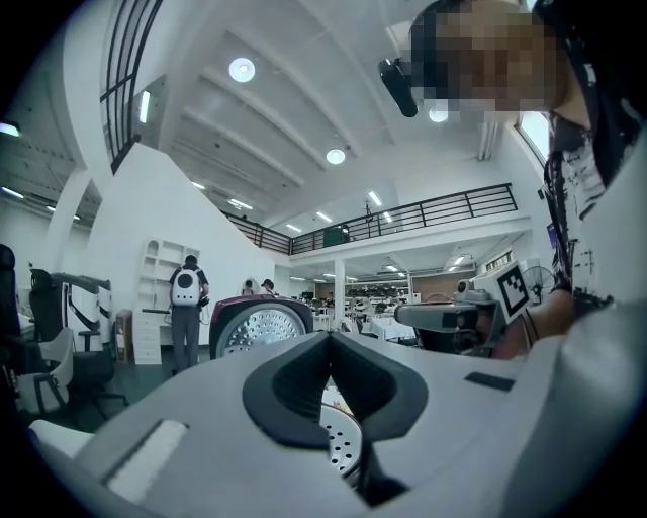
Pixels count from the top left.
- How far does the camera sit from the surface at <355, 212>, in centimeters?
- Depth: 769.0 centimeters.
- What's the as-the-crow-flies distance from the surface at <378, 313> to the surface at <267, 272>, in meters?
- Straight line: 3.167 meters.
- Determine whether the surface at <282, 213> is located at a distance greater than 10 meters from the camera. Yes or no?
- no
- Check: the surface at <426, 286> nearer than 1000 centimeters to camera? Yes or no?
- yes
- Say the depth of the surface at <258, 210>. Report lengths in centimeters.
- I'd say 797.0 centimeters.
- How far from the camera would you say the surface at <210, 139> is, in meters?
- The camera is 3.825 meters from the surface at <210, 139>.
